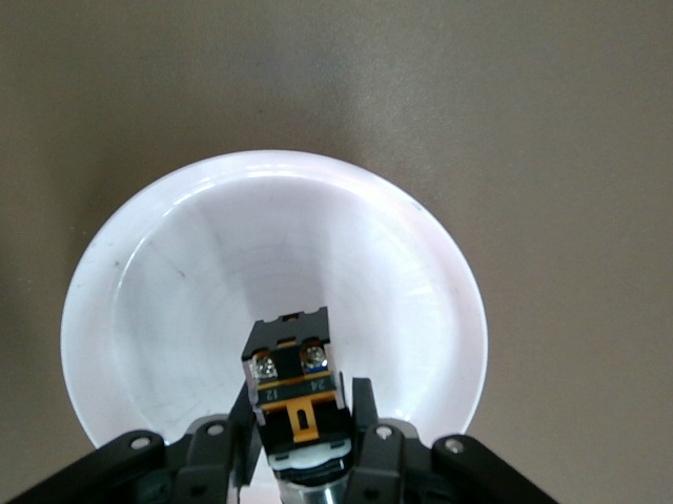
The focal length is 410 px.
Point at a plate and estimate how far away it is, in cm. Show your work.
Pixel: (242, 238)
Edges: (66, 299), (479, 296)
Span in the image = sqrt((479 - 66)^2 + (299 - 296)^2) = 413 px
Real span ≈ 17.5 cm
Distance = focal length * real span / span in the image = 410 * 17.5 / 413 = 17.4 cm
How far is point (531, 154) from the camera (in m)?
0.180
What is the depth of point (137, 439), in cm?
11.1
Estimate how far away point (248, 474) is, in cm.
12.7
